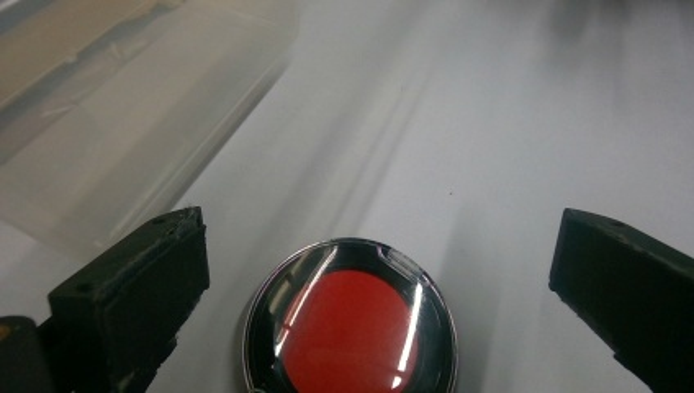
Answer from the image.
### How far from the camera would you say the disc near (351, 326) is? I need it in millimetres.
107 mm.

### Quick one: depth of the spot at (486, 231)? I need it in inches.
5.4 in.

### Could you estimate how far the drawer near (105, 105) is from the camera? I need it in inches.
6.1 in.

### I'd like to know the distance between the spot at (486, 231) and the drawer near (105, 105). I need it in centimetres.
16.9 cm.

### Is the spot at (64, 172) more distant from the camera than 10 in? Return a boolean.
False

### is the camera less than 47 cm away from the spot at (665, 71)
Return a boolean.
True

